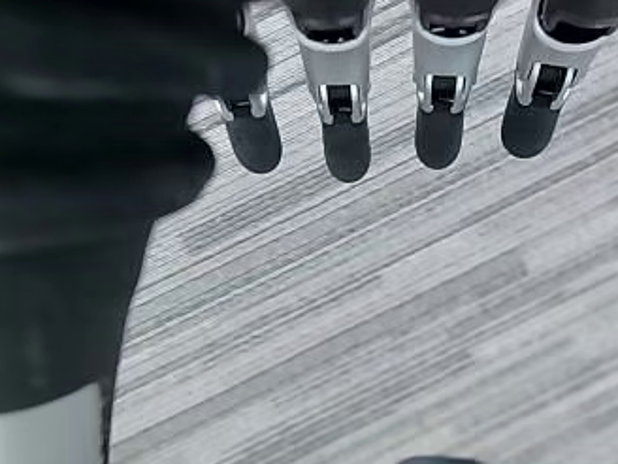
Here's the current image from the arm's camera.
point (415, 325)/point (63, 363) farther from lens = Point (415, 325)
lens-to-point (95, 257) distance = 6.5 cm
distance between point (95, 257) and point (63, 363) = 1.4 cm
point (479, 249) distance from viewpoint = 59.2 cm
point (183, 40) range from camera = 6.4 cm
depth diff point (142, 432) - point (97, 331) = 53.2 cm
point (142, 432) / point (97, 331) distance = 58.6 cm
distance point (183, 40) to point (479, 249) = 56.0 cm
